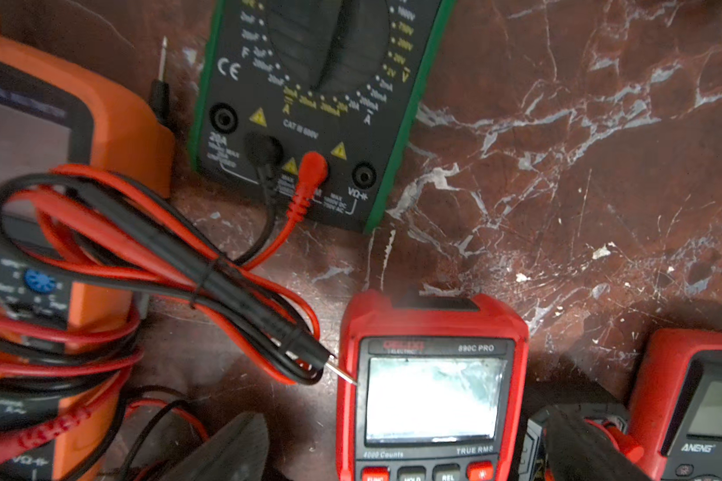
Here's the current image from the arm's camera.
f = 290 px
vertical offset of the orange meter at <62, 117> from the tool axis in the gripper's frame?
The TCP, moving up or down in the gripper's frame to center on the orange meter at <62, 117>, needs to go 8cm up.
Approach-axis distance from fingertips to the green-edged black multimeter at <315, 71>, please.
6cm.
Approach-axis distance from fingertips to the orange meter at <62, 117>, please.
4cm.
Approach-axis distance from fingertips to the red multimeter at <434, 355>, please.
3cm.
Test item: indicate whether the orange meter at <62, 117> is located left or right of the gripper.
Left, no doubt.
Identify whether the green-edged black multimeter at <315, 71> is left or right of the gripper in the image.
For the green-edged black multimeter at <315, 71>, it's left.
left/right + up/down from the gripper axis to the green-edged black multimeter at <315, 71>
The gripper should go 3cm to the left and 10cm up.
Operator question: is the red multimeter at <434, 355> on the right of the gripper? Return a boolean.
true
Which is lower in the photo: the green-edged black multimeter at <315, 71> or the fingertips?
In the photo, the fingertips appear lower than the green-edged black multimeter at <315, 71>.
